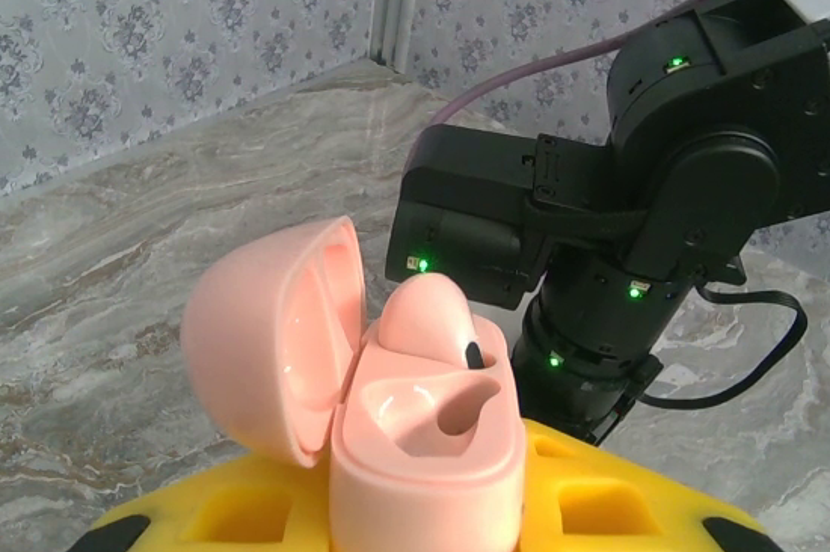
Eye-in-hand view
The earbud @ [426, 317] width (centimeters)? About 1.1 cm.
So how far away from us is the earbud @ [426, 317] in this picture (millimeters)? About 74 mm.
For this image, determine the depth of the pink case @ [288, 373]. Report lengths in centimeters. About 6.1 cm.
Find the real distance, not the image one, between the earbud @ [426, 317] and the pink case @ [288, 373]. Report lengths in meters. About 0.020 m.
